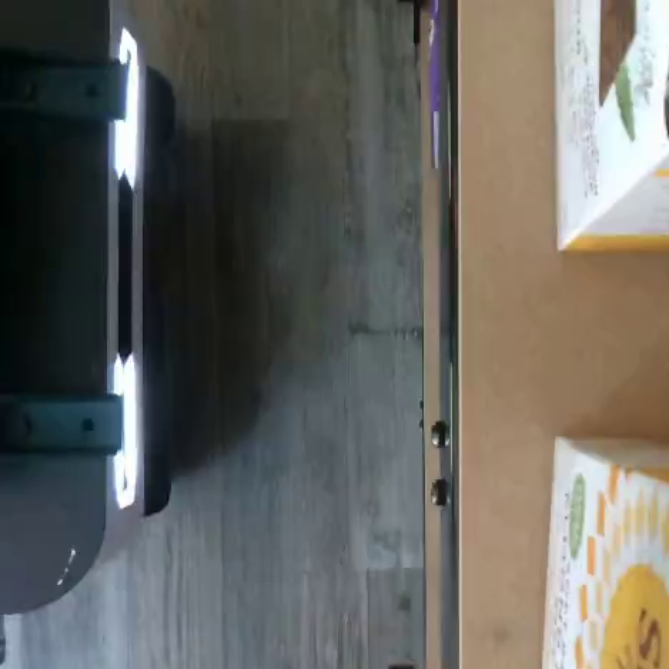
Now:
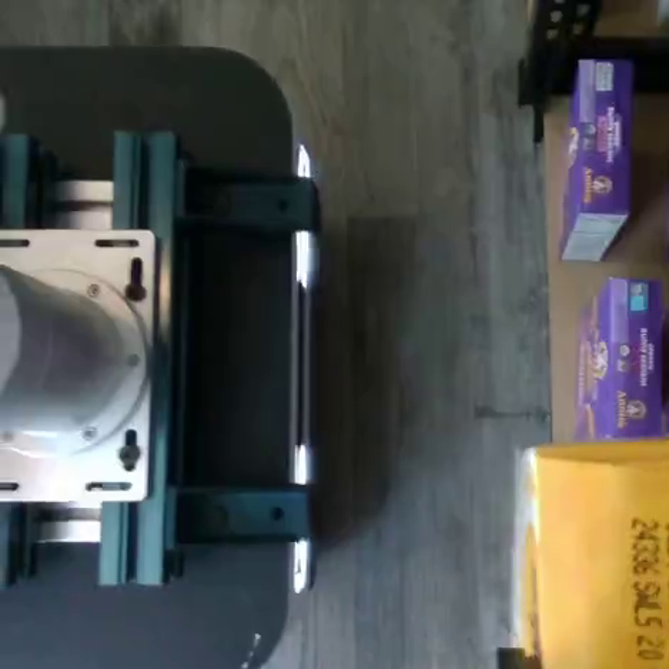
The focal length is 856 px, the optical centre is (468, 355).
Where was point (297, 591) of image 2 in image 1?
[122, 508]
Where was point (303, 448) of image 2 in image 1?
[131, 358]
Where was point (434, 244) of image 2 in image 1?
[306, 151]
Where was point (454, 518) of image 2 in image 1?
[326, 437]
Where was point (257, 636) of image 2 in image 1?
[73, 553]
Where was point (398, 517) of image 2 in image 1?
[268, 436]
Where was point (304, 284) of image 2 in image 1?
[131, 181]
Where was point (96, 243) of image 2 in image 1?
out of view
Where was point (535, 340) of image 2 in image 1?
[413, 254]
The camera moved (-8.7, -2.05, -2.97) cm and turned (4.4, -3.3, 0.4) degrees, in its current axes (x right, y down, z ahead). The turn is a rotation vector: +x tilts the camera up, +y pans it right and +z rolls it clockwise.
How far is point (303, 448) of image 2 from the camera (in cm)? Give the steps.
In image 1: (131, 358)
Lens distortion: small
With the camera's turn undone = (131, 358) rotated by (-4.4, 3.3, -0.4) degrees = (186, 425)
Shift in x = 186 − 303 = -117 px
Pixels from centre = 186 − 468 = -282 px
Depth = (focal length × move right − pixels from centre × move ahead) ÷ shift = (856 × (-8.7) − (-282) × (-2.97)) ÷ (-117) = (-7447.2 − 837.54) ÷ (-117) = -8284.74 ÷ (-117) = 70.8 cm
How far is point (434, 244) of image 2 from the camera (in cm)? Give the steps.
In image 1: (306, 151)
Lens distortion: small
With the camera's turn undone = (306, 151) rotated by (-4.4, 3.3, -0.4) degrees = (357, 222)
Shift in x = 357 − 434 = -77 px
Pixels from centre = 357 − 468 = -111 px
Depth = (focal length × move right − pixels from centre × move ahead) ÷ shift = (856 × (-8.7) − (-111) × (-2.97)) ÷ (-77) = (-7447.2 − 329.67) ÷ (-77) = -7776.87 ÷ (-77) = 101.0 cm
